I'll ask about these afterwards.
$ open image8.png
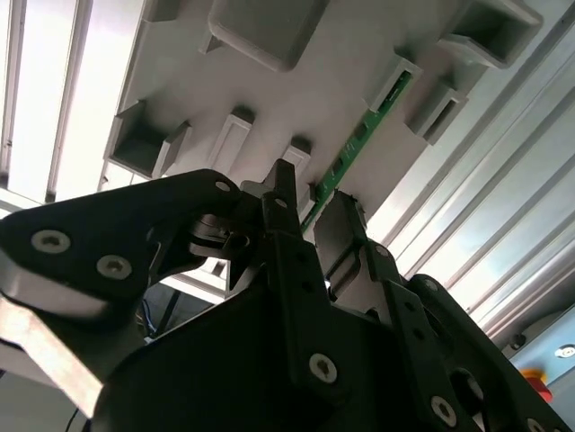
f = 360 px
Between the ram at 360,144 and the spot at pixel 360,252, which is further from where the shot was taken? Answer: the ram at 360,144
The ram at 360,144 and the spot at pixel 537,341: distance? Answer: approximately 25.1 cm
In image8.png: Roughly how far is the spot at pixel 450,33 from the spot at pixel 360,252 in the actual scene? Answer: approximately 17.2 cm
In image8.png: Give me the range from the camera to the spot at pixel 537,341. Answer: approximately 31.7 cm
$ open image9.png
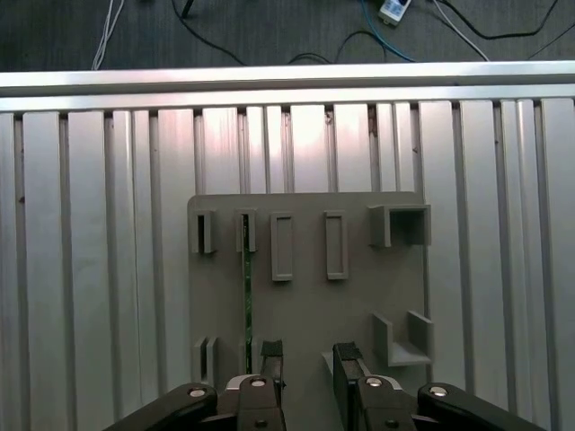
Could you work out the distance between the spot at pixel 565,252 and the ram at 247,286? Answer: approximately 29.6 cm
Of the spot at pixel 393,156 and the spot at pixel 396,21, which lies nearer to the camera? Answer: the spot at pixel 393,156
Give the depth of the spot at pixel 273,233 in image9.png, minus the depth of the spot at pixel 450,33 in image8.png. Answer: 8.4 cm
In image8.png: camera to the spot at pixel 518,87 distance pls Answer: approximately 24.1 cm
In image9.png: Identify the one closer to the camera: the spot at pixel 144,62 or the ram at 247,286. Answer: the ram at 247,286
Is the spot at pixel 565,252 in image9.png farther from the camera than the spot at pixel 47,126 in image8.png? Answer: yes
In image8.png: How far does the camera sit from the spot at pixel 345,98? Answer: approximately 24.5 cm
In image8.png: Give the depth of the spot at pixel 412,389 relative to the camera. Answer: approximately 7.0 cm
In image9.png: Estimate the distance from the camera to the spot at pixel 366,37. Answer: approximately 118.5 cm
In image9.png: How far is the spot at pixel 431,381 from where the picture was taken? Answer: approximately 32.1 cm
